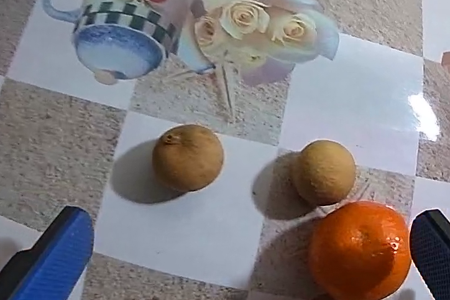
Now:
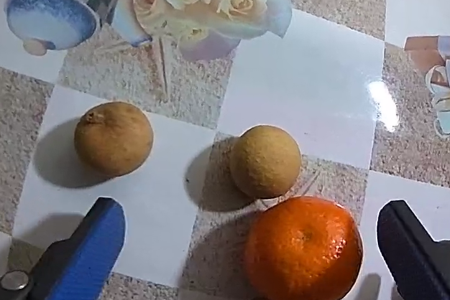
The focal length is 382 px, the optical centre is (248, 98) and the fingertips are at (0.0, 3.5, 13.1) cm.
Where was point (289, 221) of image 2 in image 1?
[349, 223]
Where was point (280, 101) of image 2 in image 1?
[333, 117]
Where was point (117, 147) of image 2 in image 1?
[194, 165]
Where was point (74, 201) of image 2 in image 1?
[151, 216]
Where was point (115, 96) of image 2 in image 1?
[184, 119]
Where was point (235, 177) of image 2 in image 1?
[298, 187]
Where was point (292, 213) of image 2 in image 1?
[351, 215]
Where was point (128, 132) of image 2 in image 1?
[204, 151]
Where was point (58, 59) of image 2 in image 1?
[128, 87]
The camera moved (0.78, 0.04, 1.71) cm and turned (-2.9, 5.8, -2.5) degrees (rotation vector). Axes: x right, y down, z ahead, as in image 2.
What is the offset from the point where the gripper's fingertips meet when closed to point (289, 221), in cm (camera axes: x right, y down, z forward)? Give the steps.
Same point in image 1: (349, 223)
Lens distortion: too large to triangulate
Depth ≈ 11.4 cm
Right of the camera ≈ 1.3 cm
Down from the camera ≈ 3.8 cm
From the fingertips = (right, down, depth) - fingertips = (1.3, 3.8, 11.4) - (0.0, 3.5, 13.1) = (1.3, 0.3, -1.7) cm
Would the fingertips close on that exact spot? yes
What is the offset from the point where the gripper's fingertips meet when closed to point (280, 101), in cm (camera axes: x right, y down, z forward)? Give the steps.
Same point in image 1: (333, 117)
Lens distortion: too large to triangulate
Depth ≈ 15.4 cm
Right of the camera = (x - centre x) * depth / focal length = (280 - 248) * 15.4 / 382 = 1.3 cm
Down from the camera = (y - centre y) * depth / focal length = (101 - 98) * 15.4 / 382 = 0.1 cm
From the fingertips = (right, down, depth) - fingertips = (1.3, 0.1, 15.4) - (0.0, 3.5, 13.1) = (1.3, -3.4, 2.3) cm
Would the fingertips close on that exact spot? no
